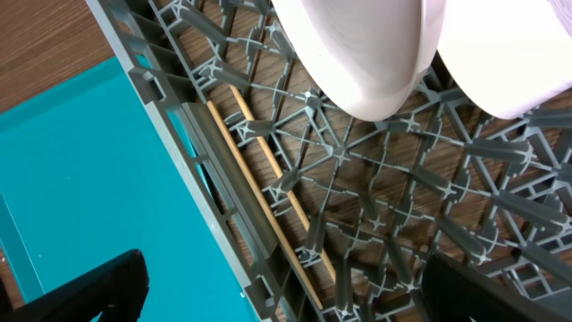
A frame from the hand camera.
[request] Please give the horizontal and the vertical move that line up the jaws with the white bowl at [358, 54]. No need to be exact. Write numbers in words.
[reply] right fifty-four millimetres; up fifty-four millimetres
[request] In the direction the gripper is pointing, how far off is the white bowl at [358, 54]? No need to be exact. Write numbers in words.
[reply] one hundred fifty-four millimetres
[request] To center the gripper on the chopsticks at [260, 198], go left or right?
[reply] left
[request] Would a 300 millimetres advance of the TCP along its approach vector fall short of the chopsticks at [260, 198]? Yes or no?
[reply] no
